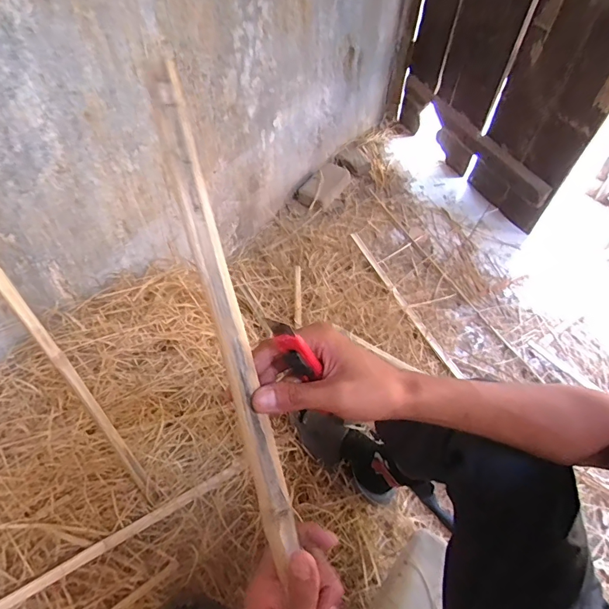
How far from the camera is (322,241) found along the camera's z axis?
1.339m

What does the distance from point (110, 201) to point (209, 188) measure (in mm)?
327

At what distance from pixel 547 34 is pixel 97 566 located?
5.237 ft

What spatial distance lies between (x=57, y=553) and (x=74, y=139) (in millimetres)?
726

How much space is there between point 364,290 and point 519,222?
0.697 m

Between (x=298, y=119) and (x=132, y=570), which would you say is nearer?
(x=132, y=570)

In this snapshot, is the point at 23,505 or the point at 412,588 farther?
the point at 23,505

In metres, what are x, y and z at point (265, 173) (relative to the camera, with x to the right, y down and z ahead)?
(-0.117, -0.395, 1.252)

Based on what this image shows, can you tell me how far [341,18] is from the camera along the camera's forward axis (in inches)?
46.96

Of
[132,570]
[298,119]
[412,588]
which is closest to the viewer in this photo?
[412,588]

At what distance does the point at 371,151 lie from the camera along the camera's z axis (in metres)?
1.625

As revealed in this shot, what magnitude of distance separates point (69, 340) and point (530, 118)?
1.331 metres

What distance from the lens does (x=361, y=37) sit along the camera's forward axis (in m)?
1.319

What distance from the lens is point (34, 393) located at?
0.781 metres

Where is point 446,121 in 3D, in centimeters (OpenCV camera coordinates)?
(52.1, -67.1, 152.3)

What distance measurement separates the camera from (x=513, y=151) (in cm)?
131.8

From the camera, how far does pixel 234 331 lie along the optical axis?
30.8 cm

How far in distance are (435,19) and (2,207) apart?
1.477 metres

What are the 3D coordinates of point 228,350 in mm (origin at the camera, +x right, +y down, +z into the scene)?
(-56, 34, 307)

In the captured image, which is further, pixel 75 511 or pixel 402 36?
pixel 402 36

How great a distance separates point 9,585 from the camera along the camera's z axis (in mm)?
684

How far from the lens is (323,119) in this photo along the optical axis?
1388mm

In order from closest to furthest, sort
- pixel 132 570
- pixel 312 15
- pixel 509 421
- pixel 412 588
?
pixel 509 421 → pixel 412 588 → pixel 132 570 → pixel 312 15
